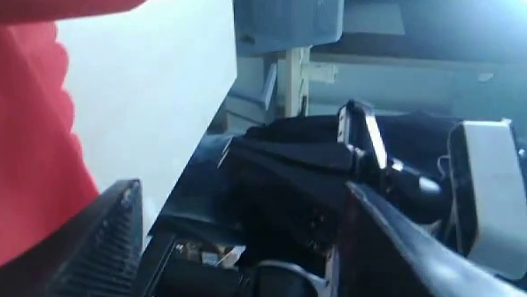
Question: Lateral offset, tool tip to the cloth seen at <13, 82>?
Answer: left 5.3 inches

